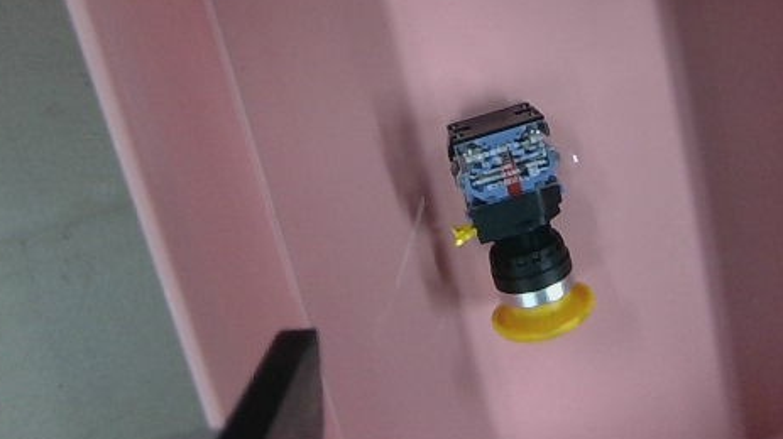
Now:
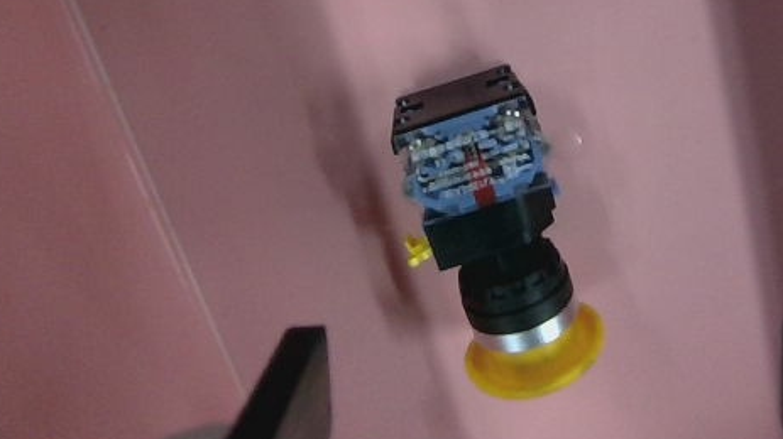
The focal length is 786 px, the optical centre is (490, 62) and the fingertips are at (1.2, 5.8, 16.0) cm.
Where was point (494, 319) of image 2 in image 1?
[516, 281]
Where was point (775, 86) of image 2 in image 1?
[715, 124]
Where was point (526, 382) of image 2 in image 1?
[537, 329]
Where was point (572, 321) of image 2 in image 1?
[571, 289]
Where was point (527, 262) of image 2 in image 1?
[541, 240]
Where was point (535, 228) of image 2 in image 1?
[548, 215]
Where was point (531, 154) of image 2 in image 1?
[547, 160]
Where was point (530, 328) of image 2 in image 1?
[541, 288]
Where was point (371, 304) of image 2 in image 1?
[418, 285]
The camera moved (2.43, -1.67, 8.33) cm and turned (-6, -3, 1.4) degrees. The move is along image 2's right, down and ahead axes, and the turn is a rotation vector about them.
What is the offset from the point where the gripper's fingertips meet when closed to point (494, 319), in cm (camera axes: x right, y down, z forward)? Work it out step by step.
In image 1: (516, 281)
Lens distortion: small
Without the rotation = (516, 281) rotated by (6, 3, -1.4) degrees = (561, 194)
Disparity in y = 194 − 319 = -125 px
Pixels from centre = 194 − 62 = 132 px
Depth = (focal length × move down − pixels from centre × move ahead) ÷ disparity = (786 × (-1.67) − 132 × 8.33) ÷ (-125) = (-1312.62 − 1099.56) ÷ (-125) = -2412.18 ÷ (-125) = 19.3 cm
Right of the camera = (x − centre x) × depth ÷ focal length = (494 − 490) × 19.3 ÷ 786 = 0.1 cm
Down from the camera = (y − centre y) × depth ÷ focal length = (319 − 62) × 19.3 ÷ 786 = 6.3 cm
Offset = (right, down, depth) − fingertips = (0.1, 6.3, 19.3) − (1.2, 5.8, 16.0) = (-1.1, 0.5, 3.3) cm
If I closed now, would that point be between the fingertips? no
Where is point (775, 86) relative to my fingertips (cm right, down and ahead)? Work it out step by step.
In image 1: (715, 124)
Lens distortion: small
Without the rotation = (715, 124) rotated by (6, 3, -1.4) degrees = (760, 36)
Disparity in y = 36 − 86 = -50 px
Pixels from centre = 36 − 62 = -26 px
Depth = (focal length × move down − pixels from centre × move ahead) ÷ disparity = (786 × (-1.67) − (-26) × 8.33) ÷ (-50) = (-1312.62 − (-216.58)) ÷ (-50) = -1096.04 ÷ (-50) = 21.9 cm
Right of the camera = (x − centre x) × depth ÷ focal length = (775 − 490) × 21.9 ÷ 786 = 7.9 cm
Down from the camera = (y − centre y) × depth ÷ focal length = (86 − 62) × 21.9 ÷ 786 = 0.7 cm
Offset = (right, down, depth) − fingertips = (7.9, 0.7, 21.9) − (1.2, 5.8, 16.0) = (6.7, -5.1, 5.9) cm
If I closed now, would that point be between the fingertips? no
